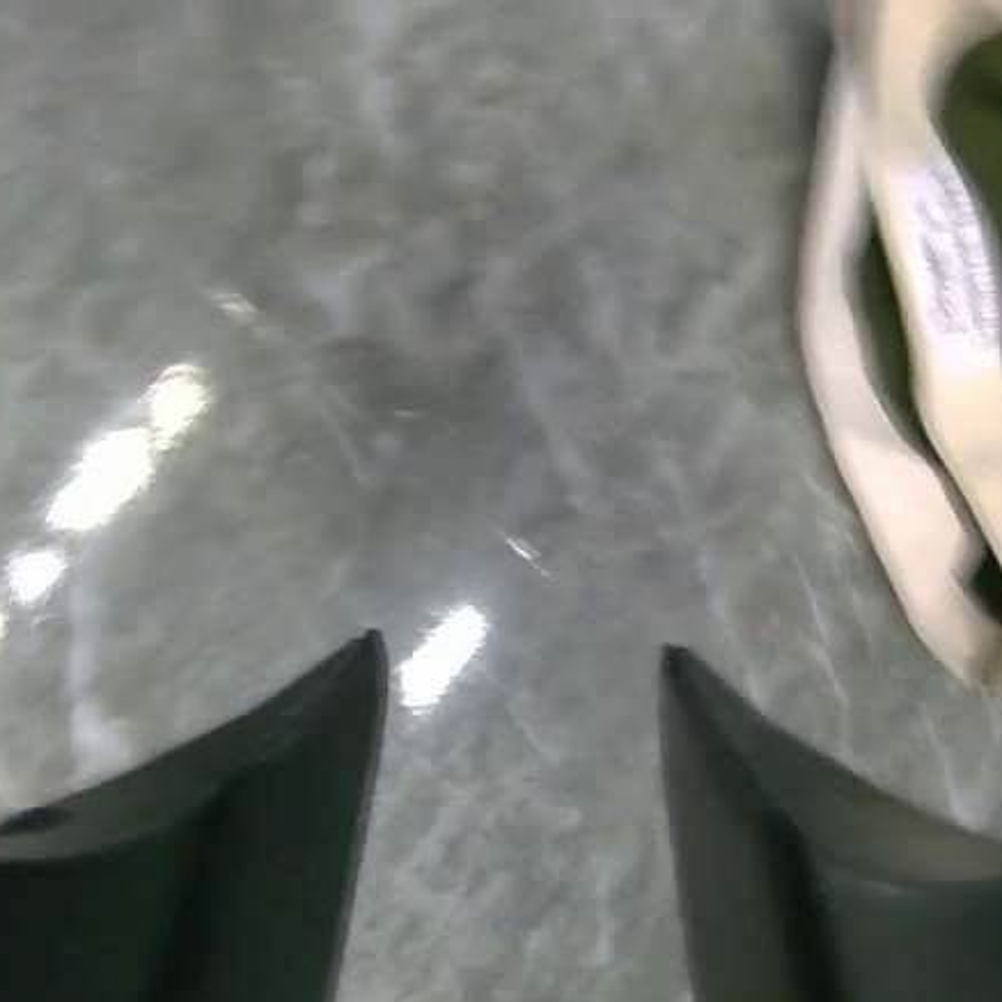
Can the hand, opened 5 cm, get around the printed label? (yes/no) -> yes
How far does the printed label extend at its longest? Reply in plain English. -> About 5.3 cm.
